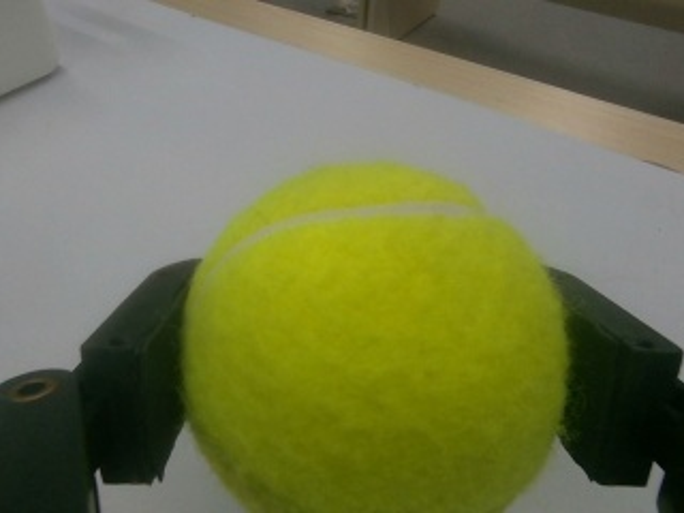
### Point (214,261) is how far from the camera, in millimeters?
76 millimeters

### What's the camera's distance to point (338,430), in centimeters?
6.5 centimeters

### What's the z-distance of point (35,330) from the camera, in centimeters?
17.5 centimeters

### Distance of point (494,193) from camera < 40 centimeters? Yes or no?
yes

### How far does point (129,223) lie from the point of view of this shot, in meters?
0.215 meters

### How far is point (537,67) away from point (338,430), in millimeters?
2009 millimeters

